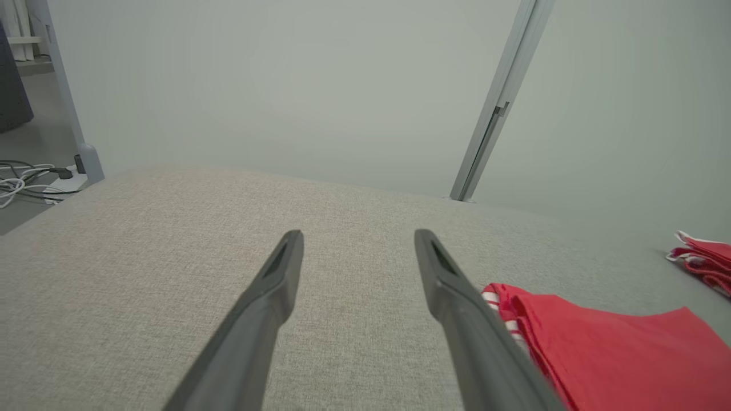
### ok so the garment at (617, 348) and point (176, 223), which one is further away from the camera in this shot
point (176, 223)

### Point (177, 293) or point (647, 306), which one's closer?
point (177, 293)

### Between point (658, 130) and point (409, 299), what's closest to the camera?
point (409, 299)

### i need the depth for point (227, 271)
about 9.5 inches

